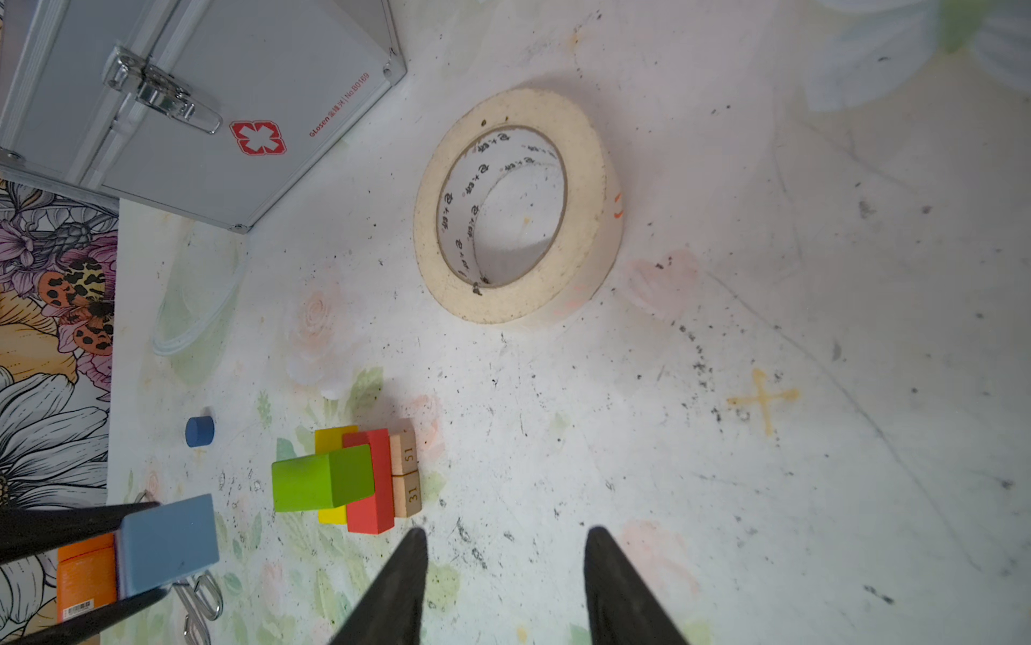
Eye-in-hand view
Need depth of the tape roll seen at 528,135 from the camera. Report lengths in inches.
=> 7.4 in.
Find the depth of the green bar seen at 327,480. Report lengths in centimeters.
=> 20.6 cm.
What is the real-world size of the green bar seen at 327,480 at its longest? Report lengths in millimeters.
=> 66 mm.
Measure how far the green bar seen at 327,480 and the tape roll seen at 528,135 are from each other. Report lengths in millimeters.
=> 209 mm.
